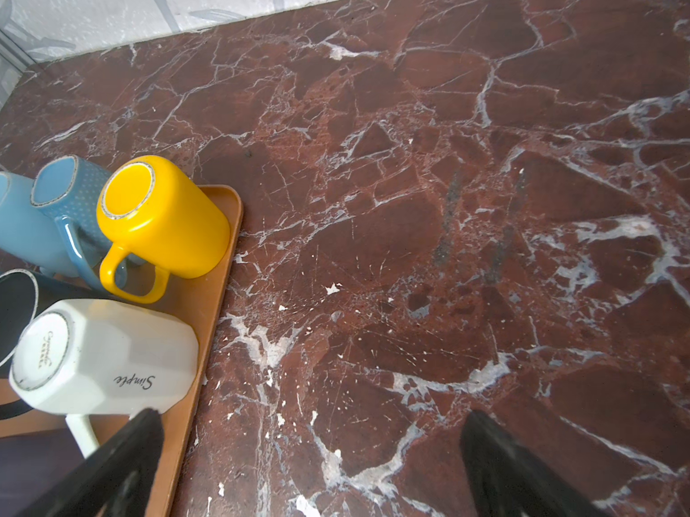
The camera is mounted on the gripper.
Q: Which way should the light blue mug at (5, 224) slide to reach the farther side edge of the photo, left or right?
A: right
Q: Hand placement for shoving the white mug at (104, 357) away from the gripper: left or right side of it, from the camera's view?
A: right
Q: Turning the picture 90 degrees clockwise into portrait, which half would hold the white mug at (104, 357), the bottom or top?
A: top
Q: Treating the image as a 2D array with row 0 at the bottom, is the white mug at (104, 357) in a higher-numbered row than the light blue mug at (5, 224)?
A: no
